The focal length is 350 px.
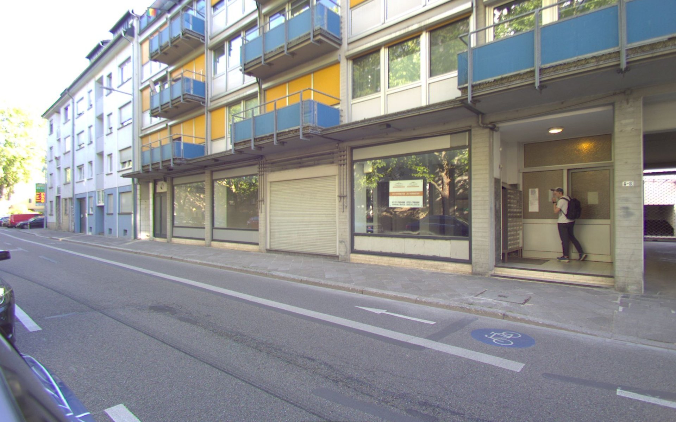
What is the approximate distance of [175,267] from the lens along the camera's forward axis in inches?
433

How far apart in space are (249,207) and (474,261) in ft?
53.9

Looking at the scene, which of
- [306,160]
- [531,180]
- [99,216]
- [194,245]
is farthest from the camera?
[99,216]

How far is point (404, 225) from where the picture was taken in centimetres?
2037

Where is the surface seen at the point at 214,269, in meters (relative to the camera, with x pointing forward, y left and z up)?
(10.52, 3.53, -1.75)

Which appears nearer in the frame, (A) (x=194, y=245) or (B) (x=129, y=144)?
(A) (x=194, y=245)

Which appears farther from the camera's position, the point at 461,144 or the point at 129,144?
the point at 129,144

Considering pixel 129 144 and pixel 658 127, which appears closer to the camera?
pixel 658 127

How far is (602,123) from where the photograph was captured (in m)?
8.06

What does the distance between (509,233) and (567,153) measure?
269 centimetres

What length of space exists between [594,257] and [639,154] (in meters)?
3.42

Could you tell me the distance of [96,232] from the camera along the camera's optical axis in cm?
2725

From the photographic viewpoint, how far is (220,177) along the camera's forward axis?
15281 mm

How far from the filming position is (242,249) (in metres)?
14.1

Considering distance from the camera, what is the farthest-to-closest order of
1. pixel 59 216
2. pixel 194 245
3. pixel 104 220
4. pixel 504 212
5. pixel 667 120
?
pixel 59 216
pixel 104 220
pixel 194 245
pixel 504 212
pixel 667 120

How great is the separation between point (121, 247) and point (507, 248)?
17491 millimetres

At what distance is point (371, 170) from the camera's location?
10.4 m

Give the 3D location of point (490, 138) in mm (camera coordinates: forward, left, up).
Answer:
(7781, -3504, 1546)

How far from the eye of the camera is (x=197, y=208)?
19.5m

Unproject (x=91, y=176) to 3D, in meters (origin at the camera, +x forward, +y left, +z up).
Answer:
(28.66, 19.70, 2.63)

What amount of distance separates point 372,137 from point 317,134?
1544mm

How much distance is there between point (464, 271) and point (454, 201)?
8.61 m

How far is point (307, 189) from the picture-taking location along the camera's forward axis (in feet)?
38.5
